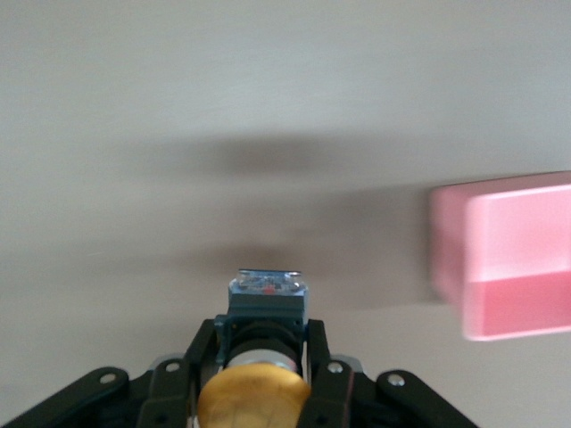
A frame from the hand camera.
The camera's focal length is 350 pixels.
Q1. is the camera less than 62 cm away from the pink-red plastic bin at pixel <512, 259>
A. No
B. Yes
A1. B

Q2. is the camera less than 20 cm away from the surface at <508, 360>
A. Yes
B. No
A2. B

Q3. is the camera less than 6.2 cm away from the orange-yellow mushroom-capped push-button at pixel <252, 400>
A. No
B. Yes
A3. A

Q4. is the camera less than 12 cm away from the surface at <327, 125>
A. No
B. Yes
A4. A

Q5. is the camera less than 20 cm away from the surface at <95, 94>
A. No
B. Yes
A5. A

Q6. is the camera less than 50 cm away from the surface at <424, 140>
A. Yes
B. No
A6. A

